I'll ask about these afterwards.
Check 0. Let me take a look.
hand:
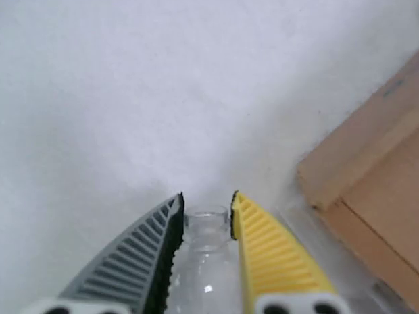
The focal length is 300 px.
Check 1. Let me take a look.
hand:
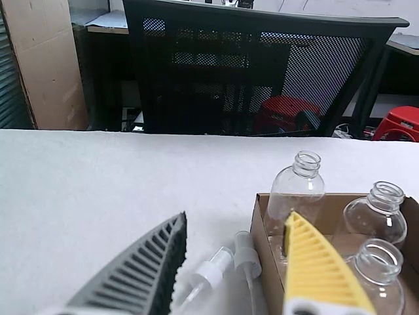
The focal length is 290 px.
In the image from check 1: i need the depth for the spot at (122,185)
427 mm

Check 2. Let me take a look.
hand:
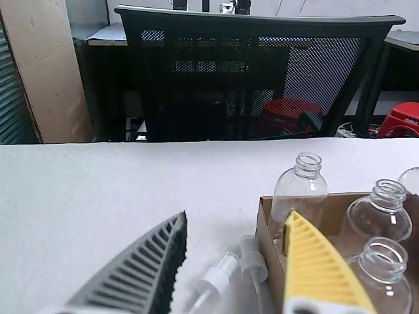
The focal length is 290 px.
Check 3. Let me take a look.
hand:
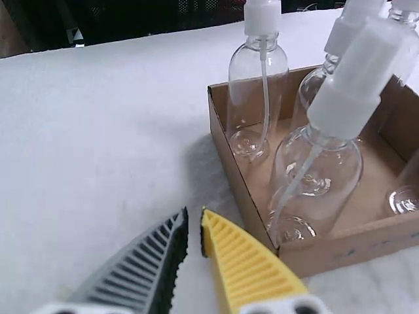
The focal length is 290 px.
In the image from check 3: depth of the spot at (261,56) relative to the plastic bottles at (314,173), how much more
46 mm

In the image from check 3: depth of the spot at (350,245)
182 mm

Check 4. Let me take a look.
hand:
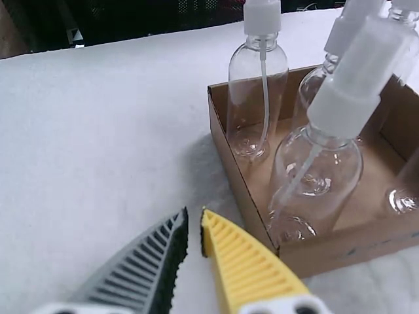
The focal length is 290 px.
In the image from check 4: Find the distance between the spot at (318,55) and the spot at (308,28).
79 mm

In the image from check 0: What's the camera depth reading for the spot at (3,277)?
189 mm

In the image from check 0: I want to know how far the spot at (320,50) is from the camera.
129 mm

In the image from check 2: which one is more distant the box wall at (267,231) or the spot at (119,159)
the spot at (119,159)

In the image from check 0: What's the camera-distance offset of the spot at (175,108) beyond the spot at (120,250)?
50 mm

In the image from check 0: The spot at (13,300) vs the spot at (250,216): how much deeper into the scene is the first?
72 mm

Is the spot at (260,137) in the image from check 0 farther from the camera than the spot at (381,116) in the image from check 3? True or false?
false

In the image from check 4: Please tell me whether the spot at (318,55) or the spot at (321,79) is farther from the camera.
the spot at (318,55)

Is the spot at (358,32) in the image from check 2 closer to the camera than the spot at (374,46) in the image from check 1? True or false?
true

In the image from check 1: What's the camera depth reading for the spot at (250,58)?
710 mm

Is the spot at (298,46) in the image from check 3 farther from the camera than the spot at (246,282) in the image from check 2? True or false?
true

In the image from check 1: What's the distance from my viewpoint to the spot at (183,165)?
479 mm

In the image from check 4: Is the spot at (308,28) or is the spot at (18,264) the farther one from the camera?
the spot at (308,28)

